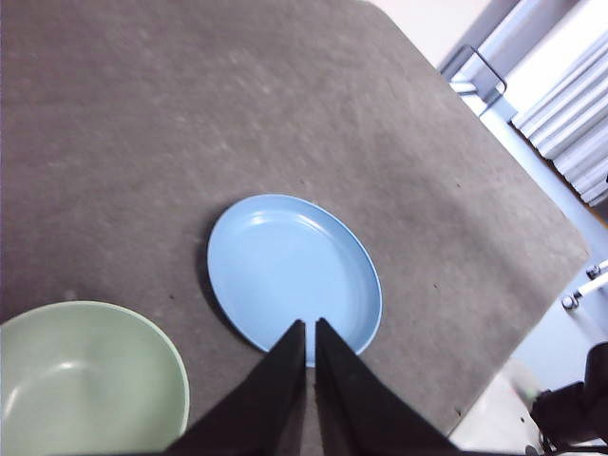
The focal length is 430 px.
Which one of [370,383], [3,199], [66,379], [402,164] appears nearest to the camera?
[370,383]

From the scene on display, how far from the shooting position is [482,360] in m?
0.540

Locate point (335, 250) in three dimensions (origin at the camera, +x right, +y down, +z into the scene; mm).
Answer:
(30, 26, 517)

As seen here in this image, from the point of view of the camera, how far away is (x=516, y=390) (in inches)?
20.96

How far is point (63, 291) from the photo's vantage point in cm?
35.0

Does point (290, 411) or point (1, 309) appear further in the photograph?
point (1, 309)

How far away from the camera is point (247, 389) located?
3.33 inches

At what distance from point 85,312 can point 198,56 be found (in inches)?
16.96

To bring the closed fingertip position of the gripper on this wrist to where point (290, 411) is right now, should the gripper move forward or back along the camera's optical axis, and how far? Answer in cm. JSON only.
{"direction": "back", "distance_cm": 3.4}

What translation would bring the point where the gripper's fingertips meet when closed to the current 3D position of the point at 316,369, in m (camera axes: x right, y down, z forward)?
(0.000, 0.005, -0.017)

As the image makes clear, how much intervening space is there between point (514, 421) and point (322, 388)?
0.499 m

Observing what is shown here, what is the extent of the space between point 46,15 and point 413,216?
54.1 centimetres

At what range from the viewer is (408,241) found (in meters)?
0.606

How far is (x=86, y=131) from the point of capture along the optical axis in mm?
447

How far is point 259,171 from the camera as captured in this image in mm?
540

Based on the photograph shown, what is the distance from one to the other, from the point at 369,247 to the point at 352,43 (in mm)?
525

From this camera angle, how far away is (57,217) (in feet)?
1.248

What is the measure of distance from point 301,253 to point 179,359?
0.202 meters

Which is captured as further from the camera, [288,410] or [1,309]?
[1,309]

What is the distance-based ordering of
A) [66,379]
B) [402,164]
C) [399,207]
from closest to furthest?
1. [66,379]
2. [399,207]
3. [402,164]

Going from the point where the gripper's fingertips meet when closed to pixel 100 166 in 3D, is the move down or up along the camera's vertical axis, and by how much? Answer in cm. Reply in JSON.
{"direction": "up", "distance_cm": 9.1}

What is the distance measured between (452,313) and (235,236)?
0.999ft

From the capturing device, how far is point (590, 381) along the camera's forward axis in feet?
1.518

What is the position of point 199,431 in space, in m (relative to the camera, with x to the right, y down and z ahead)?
(-0.018, 0.034, 0.072)

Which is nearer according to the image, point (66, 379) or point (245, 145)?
point (66, 379)

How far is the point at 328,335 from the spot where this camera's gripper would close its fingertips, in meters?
0.016

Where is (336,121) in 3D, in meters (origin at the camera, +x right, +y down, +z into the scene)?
(0.041, -0.173, 0.694)
